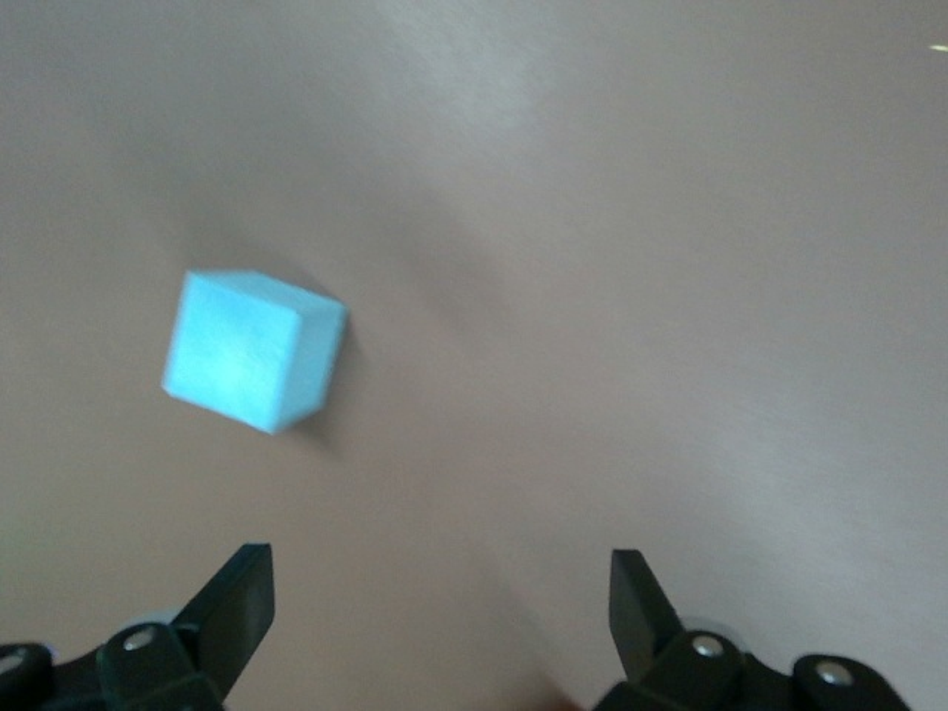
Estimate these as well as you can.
Prompt: need to line up on the light blue cube seen at 255,341, how much each way
Response: Left: 0.095m / up: 0.062m.

Prompt: The light blue cube seen at 255,341: how far in front of the fingers, along the direction the hand points?
Response: 0.112m.

